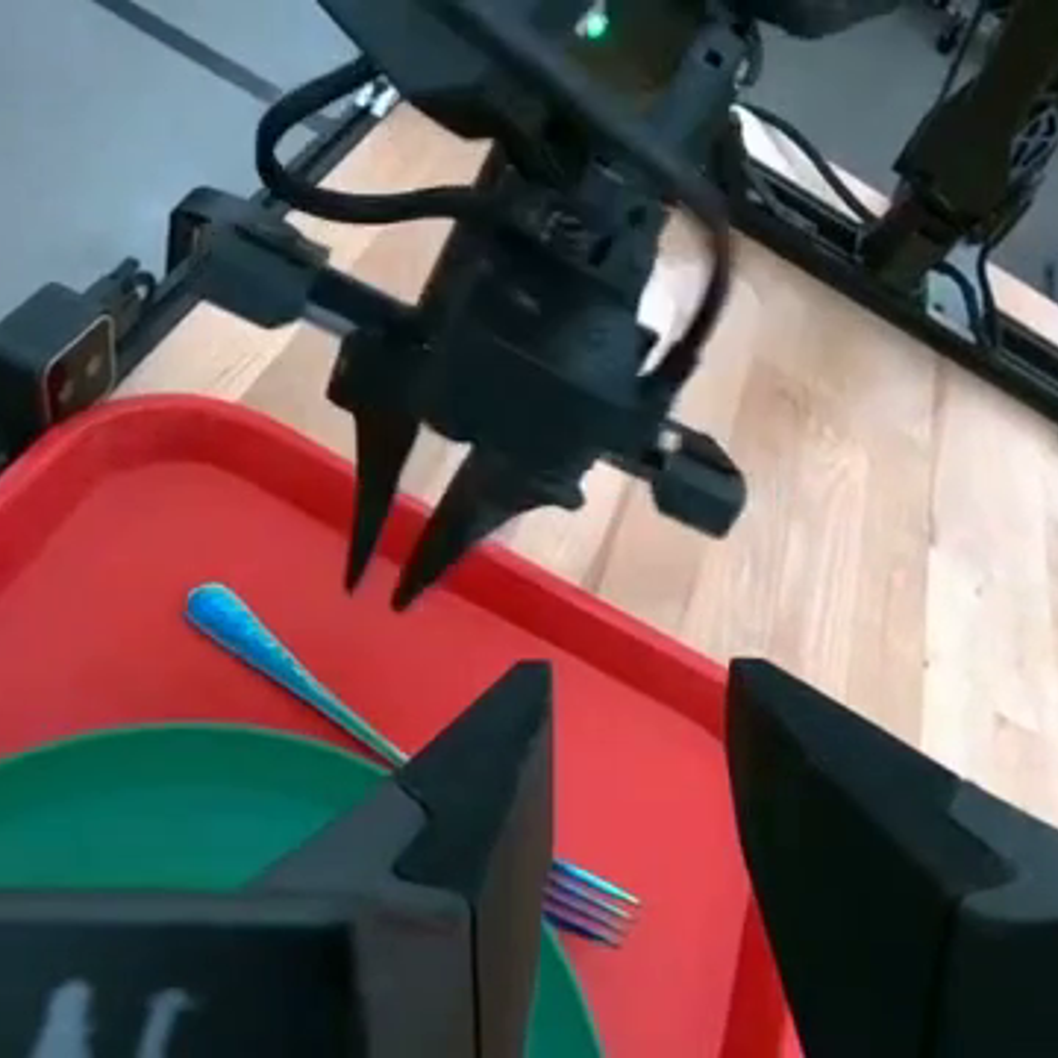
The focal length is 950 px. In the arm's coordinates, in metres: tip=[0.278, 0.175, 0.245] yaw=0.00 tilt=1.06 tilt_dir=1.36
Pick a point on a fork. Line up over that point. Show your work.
Fork: pixel (589, 906)
Going straight down, the gripper lands at: (299, 1053)
Error right in the image ≈ 0.100 m
Error up in the image ≈ 0.056 m
Image right, in the arm's axes = (cos(yaw), sin(yaw)) = (cos(0.00), sin(0.00)) = (1.000, 0.000)
Image up, in the arm's axes = (-sin(yaw), cos(yaw)) = (0.000, 1.000)
Move = error right × image right + error up × image up = 0.100 × (1.000, 0.000) + 0.056 × (0.000, 1.000) = (0.100, 0.056) m
Target = tip + move = (0.278, 0.175) + (0.100, 0.056) = (0.378, 0.231) m
Length of the move = √(0.100² + 0.056²) = 0.115 m
Already lined up (within 0.02 m)? 0.115 ≥ 0.02, so no
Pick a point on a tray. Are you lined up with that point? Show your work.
Tray: pixel (22, 645)
Going straight down, the gripper lands at: (299, 1053)
Error right in the image ≈ -0.116 m
Error up in the image ≈ 0.118 m
Image right, in the arm's axes = (cos(yaw), sin(yaw)) = (cos(0.00), sin(0.00)) = (1.000, 0.000)
Image up, in the arm's axes = (-sin(yaw), cos(yaw)) = (0.000, 1.000)
Move = error right × image right + error up × image up = -0.116 × (1.000, 0.000) + 0.118 × (0.000, 1.000) = (-0.116, 0.118) m
Target = tip + move = (0.278, 0.175) + (-0.116, 0.118) = (0.162, 0.293) m
Length of the move = √((-0.116)² + 0.118²) = 0.165 m
Lined up (within 0.02 m)? 0.165 ≥ 0.02, so no
